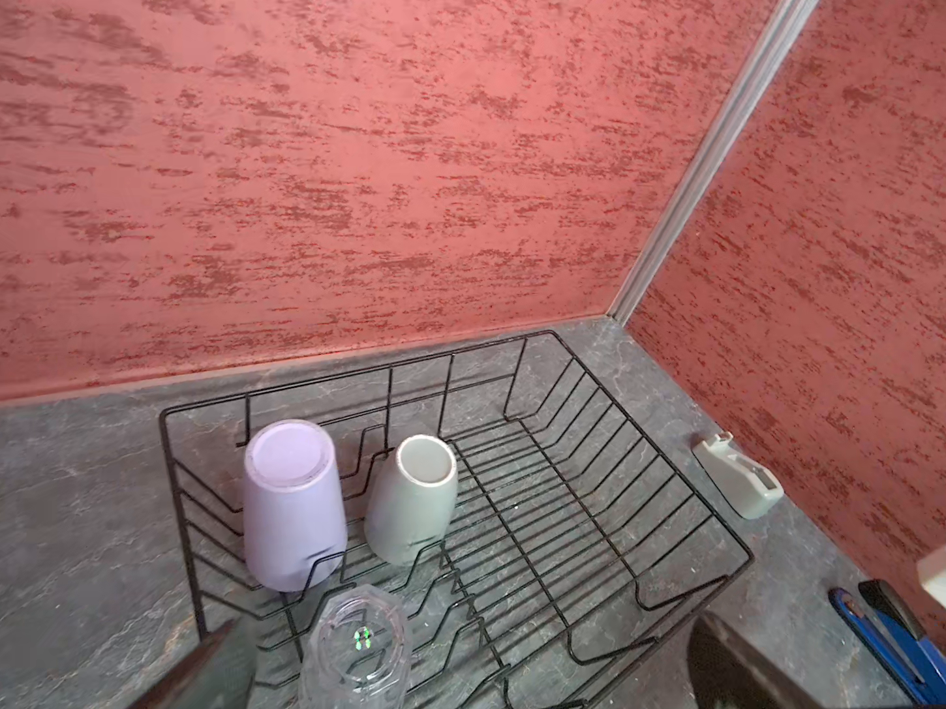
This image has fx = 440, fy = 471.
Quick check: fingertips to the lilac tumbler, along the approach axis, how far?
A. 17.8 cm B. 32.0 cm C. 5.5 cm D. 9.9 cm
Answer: A
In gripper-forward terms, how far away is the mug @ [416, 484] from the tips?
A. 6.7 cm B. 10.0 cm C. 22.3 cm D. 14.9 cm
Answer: C
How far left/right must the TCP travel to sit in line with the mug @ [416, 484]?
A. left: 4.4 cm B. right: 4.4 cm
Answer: A
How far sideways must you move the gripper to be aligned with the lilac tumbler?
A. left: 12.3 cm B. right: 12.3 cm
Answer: A
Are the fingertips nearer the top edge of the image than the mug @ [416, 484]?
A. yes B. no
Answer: B
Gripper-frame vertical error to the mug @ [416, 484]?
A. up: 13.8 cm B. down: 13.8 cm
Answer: B
